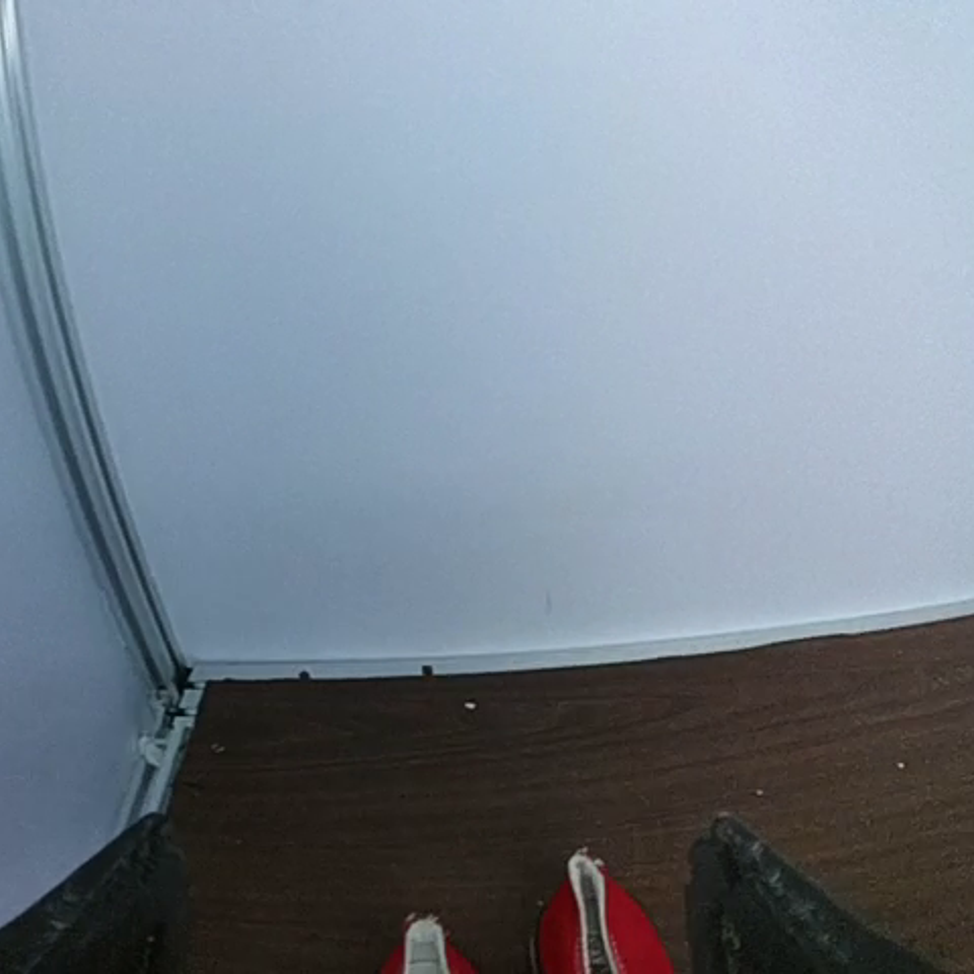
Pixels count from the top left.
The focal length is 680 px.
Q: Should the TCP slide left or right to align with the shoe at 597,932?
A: right
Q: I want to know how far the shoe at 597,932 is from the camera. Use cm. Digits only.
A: 25.8
